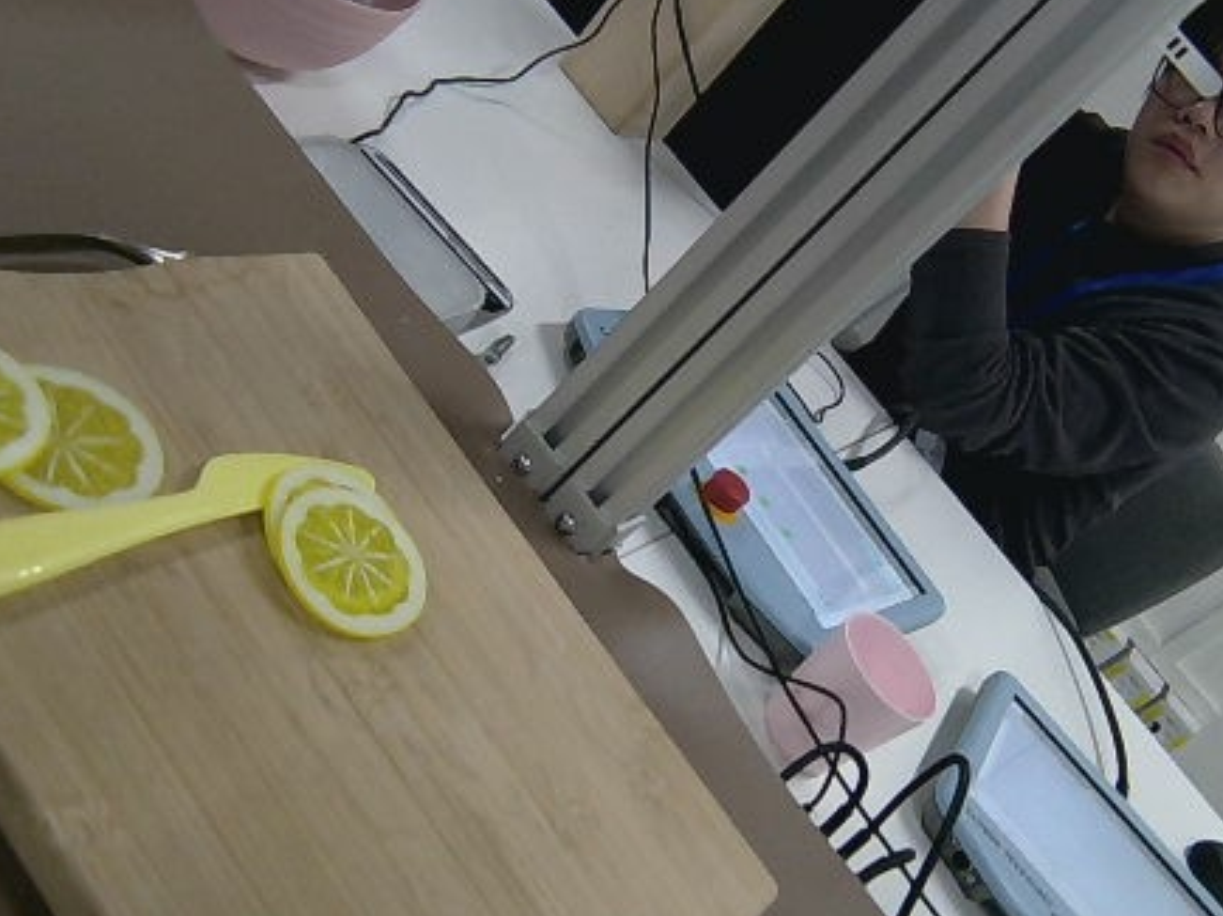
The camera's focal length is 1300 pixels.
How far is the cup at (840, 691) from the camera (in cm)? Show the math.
Actual size ~ 6.2 cm
Edge pixels: (817, 649), (870, 745)
Size in the image = sqrt((870 - 817)**2 + (745 - 649)**2) = 110 px
Distance = focal length * actual size / size in the image = 1300 * 6.2 / 110 = 73.3 cm
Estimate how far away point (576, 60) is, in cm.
121.2
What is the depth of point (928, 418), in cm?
123.5
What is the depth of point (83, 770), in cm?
34.5
